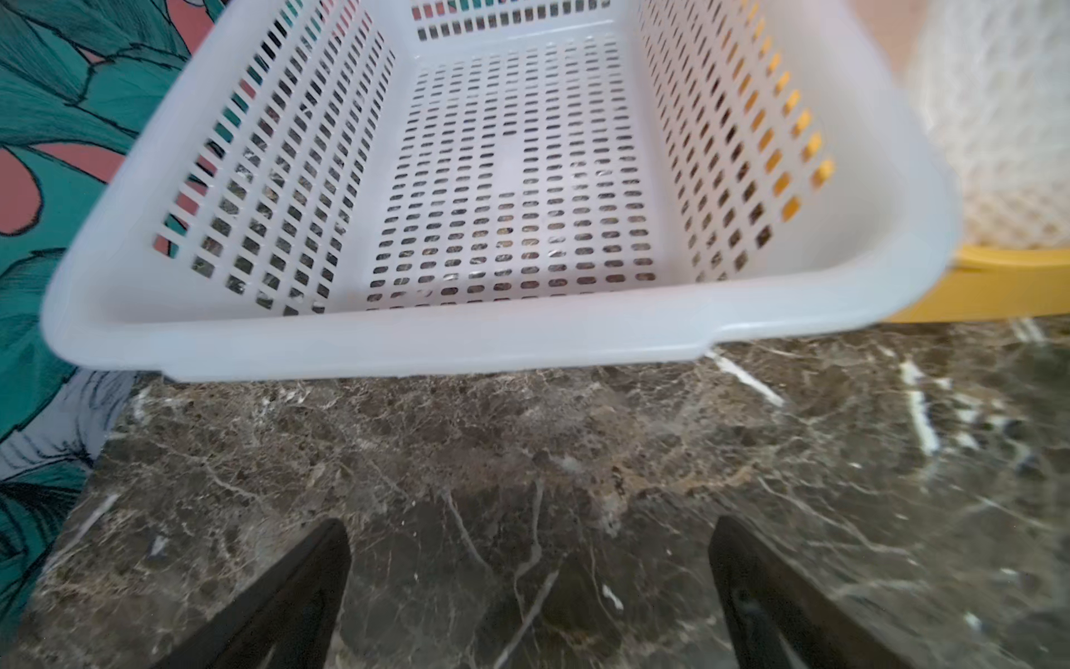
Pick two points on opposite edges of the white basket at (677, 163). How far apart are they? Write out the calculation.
Physical size ≈ 26.4 cm
Opposite edges: (106, 191), (952, 180)
Apparent size = √((952 - 106)² + (191 - 180)²) = 846 px
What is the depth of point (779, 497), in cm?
15.4
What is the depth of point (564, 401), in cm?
18.6
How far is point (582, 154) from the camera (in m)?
0.25
